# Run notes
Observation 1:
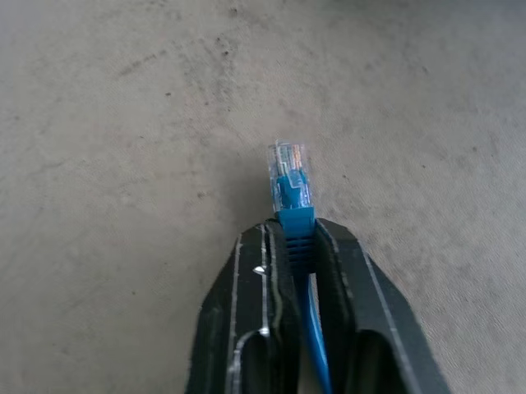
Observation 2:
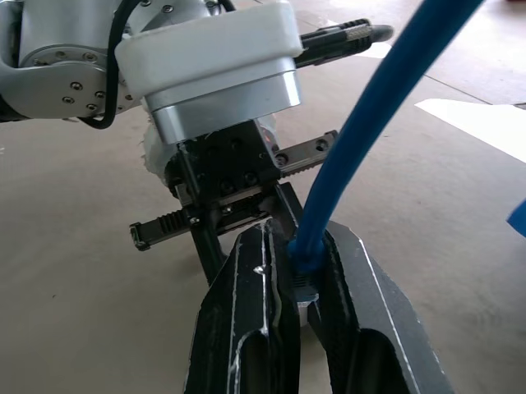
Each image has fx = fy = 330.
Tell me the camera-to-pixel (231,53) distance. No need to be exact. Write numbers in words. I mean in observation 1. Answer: thirteen centimetres
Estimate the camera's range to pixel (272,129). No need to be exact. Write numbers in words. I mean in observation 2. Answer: fifteen centimetres
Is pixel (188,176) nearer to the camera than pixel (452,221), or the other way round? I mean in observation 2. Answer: pixel (188,176)
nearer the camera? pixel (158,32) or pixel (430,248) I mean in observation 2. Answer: pixel (158,32)
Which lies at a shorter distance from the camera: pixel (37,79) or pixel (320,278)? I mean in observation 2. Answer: pixel (320,278)
